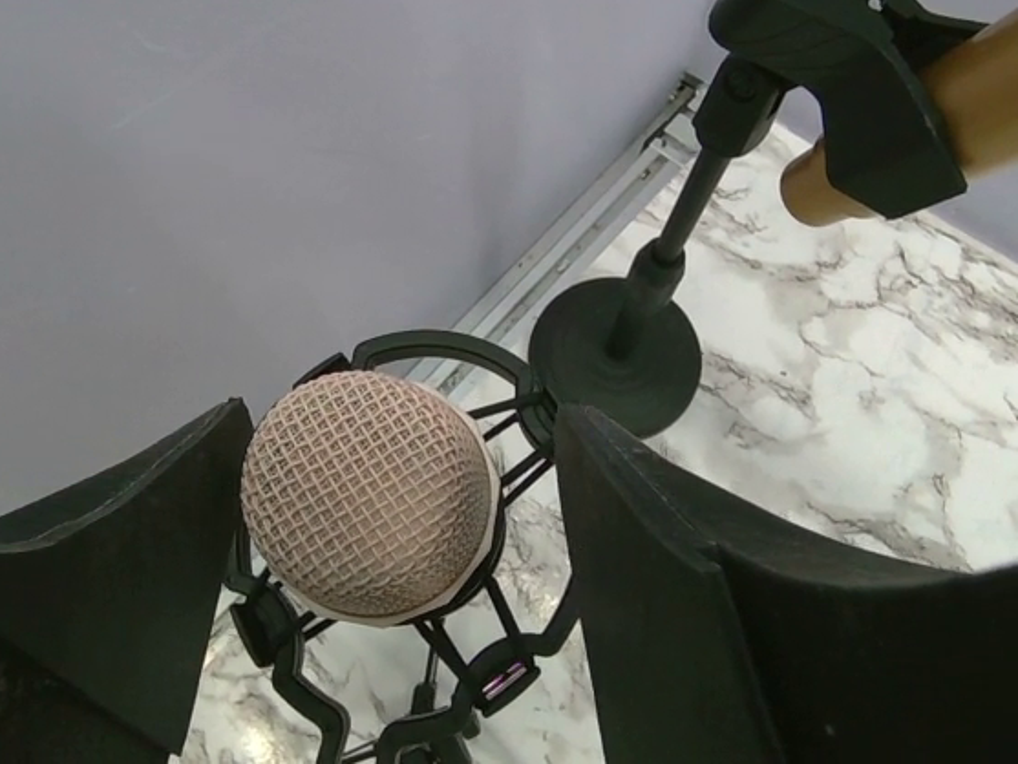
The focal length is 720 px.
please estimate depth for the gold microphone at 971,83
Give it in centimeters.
approx. 16.4 centimeters
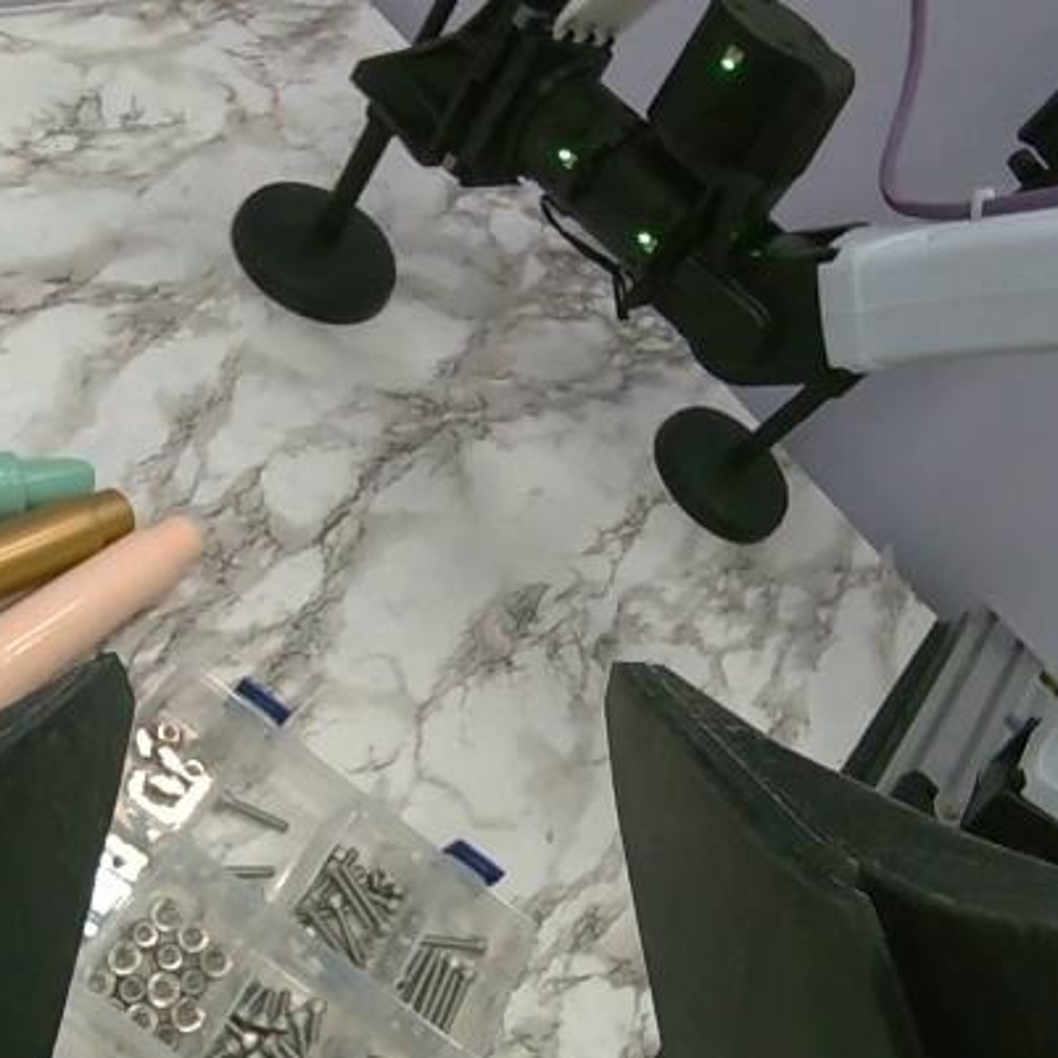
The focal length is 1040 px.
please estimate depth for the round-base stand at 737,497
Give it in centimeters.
approx. 72.3 centimeters
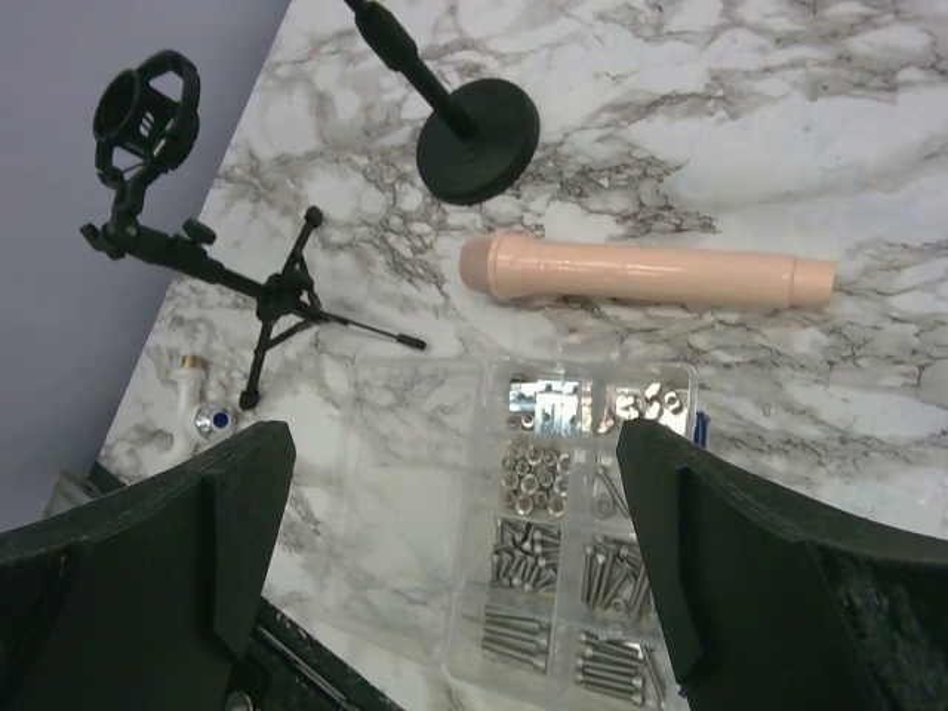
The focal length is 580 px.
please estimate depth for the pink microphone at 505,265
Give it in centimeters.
approx. 39.0 centimeters
